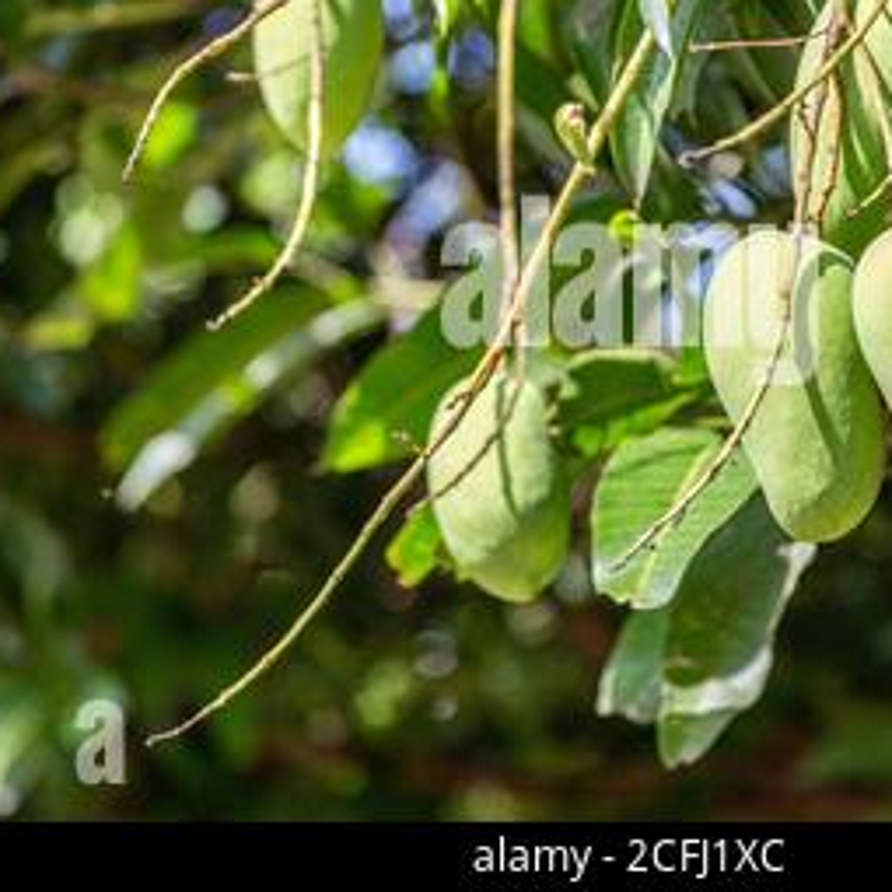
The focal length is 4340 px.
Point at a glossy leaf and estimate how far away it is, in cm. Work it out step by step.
Pixel: (648, 501)
Edge pixels: (606, 592), (708, 432)
Apparent span = √((708 − 606)² + (592 − 432)²) = 190 px
Real span ≈ 8.2 cm
Distance = focal length × real span ÷ apparent span = 4340 × 8.2 ÷ 190 = 187.3 cm
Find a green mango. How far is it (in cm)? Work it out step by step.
Pixel: (806, 383)
Edge pixels: (760, 232), (837, 536)
Apparent span = √((837 − 760)² + (536 − 232)²) = 314 px
Real span ≈ 11.4 cm
Distance = focal length × real span ÷ apparent span = 4340 × 11.4 ÷ 314 = 157.6 cm
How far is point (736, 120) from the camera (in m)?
2.024
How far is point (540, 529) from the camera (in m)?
1.771
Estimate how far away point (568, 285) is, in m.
2.024
